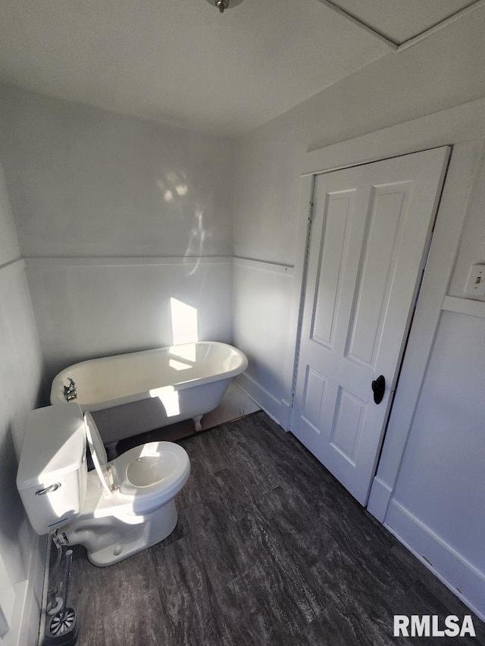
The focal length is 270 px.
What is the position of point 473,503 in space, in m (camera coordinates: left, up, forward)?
(-0.98, -0.76, 1.14)

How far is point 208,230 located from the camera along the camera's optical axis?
2566 mm

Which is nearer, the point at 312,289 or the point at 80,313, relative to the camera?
the point at 312,289

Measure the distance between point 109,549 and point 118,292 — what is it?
1.74 m

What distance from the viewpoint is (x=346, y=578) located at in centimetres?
129

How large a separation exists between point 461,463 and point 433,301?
2.34 feet

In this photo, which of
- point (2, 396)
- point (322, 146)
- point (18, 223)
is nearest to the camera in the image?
point (2, 396)

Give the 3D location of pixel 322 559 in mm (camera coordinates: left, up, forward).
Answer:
(-407, -1204, 1368)

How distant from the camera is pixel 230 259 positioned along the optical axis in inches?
108

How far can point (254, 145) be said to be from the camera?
2.20m

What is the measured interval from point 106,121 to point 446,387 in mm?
2699

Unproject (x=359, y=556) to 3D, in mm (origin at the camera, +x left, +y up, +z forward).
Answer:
(-603, -1202, 1384)

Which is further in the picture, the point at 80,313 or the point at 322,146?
the point at 80,313

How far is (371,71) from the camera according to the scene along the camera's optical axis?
1.27 meters

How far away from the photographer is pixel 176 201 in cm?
236

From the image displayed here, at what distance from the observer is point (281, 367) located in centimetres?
223

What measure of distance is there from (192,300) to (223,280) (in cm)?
38

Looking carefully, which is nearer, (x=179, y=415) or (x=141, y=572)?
(x=141, y=572)

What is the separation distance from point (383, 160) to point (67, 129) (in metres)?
2.07

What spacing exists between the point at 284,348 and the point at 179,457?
110cm

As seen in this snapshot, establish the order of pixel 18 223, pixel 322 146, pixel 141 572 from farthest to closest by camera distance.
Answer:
1. pixel 18 223
2. pixel 322 146
3. pixel 141 572

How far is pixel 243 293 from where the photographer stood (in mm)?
2641

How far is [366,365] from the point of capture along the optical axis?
1497 millimetres
